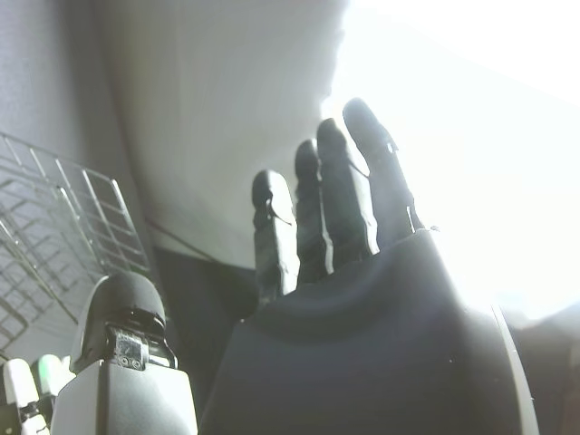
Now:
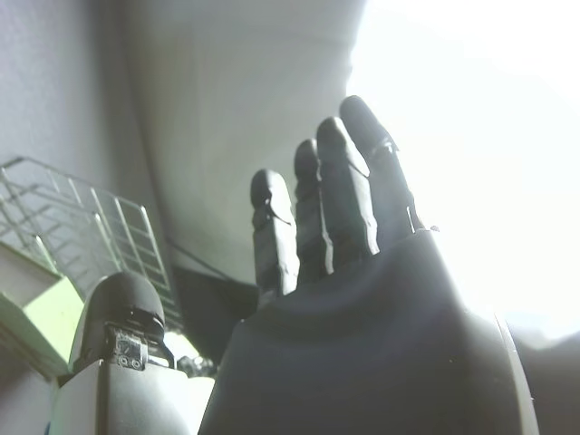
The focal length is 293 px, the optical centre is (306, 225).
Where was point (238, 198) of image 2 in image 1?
[222, 176]
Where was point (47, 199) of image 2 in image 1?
[9, 173]
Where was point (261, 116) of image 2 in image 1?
[246, 85]
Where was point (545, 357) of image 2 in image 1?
[527, 336]
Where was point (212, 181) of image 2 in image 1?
[193, 157]
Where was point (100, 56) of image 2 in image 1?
[63, 12]
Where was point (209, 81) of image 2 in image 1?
[188, 44]
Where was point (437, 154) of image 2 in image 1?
[431, 130]
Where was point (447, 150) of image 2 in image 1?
[442, 126]
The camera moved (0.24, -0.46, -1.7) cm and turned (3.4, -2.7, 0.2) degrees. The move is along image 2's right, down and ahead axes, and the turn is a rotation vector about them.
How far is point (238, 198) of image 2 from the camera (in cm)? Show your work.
Same point in image 1: (222, 176)
Lens distortion: small
With the camera's turn undone = (222, 176) rotated by (-3.4, 2.7, -0.2) degrees = (237, 194)
Shift in y = 194 − 198 = -4 px, too small to triangulate
Estimated depth ≈ 43.7 cm
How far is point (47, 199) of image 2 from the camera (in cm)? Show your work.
Same point in image 1: (9, 173)
Lens distortion: too large to triangulate
Estimated depth ≈ 29.8 cm
